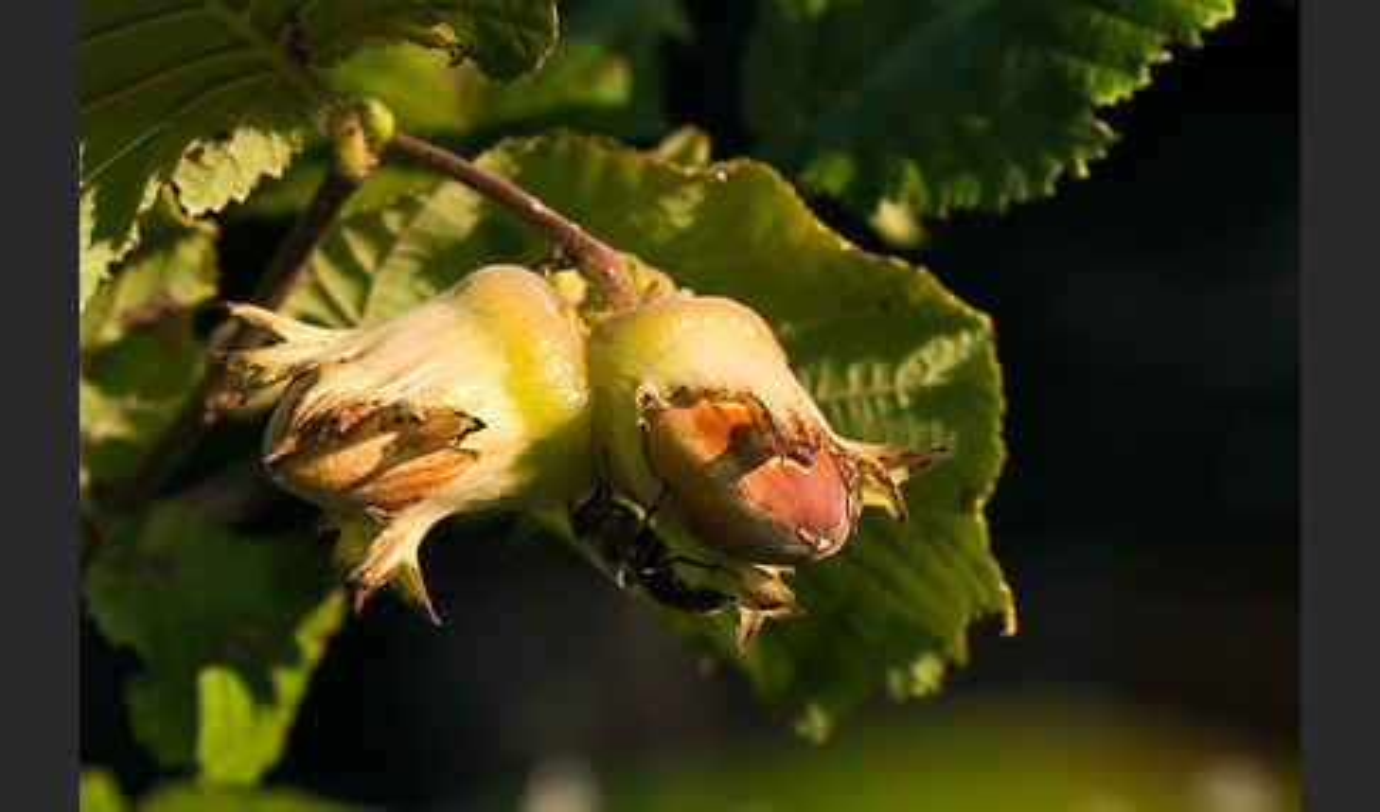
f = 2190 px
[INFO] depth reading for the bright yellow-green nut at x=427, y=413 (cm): 13.8
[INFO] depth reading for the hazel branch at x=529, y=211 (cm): 15.2
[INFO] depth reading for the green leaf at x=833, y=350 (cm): 17.1
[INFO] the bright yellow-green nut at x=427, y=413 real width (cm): 2.0
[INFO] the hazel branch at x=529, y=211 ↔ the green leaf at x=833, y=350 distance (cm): 3.1
